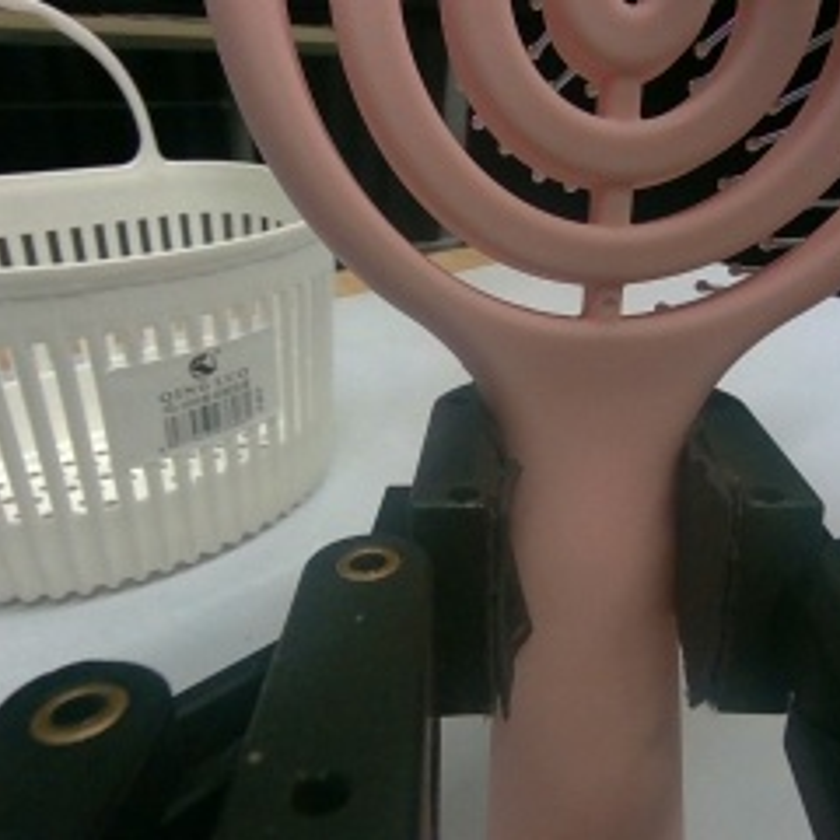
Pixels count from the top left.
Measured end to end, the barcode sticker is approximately 0.047 m.
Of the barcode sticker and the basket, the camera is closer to the basket.
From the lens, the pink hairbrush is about 0.087 m away.
